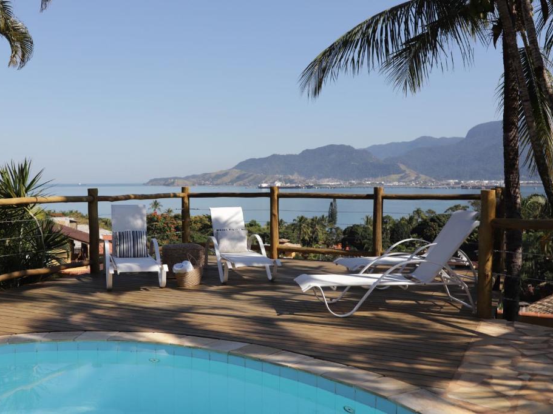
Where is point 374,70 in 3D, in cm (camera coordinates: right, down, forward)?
(163, -228, 820)

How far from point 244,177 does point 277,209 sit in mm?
67704

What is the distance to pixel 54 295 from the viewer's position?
5258 mm

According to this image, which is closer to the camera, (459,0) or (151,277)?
(151,277)

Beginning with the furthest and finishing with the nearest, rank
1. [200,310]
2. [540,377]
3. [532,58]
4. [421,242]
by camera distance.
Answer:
[421,242] > [532,58] > [200,310] > [540,377]

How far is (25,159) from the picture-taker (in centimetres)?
621

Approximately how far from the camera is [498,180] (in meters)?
65.5

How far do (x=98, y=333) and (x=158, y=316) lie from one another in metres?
0.65

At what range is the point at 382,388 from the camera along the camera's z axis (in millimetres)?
2868

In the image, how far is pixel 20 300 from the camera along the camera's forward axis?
16.5 feet

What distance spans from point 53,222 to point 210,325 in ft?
10.9

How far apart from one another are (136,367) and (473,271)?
10.6 ft

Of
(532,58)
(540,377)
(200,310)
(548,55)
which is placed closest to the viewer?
(540,377)

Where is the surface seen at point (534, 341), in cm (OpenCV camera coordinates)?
(195, 102, 376)

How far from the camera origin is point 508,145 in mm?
7168

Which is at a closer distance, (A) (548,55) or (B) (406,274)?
(B) (406,274)

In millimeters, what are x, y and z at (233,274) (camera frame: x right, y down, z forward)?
(-564, 888, 6407)

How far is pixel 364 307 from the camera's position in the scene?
4754mm

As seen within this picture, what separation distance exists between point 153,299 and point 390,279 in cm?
242

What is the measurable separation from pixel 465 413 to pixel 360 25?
698cm

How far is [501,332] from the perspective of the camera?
3980mm

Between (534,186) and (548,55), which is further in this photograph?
(534,186)

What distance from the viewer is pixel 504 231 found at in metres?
4.76
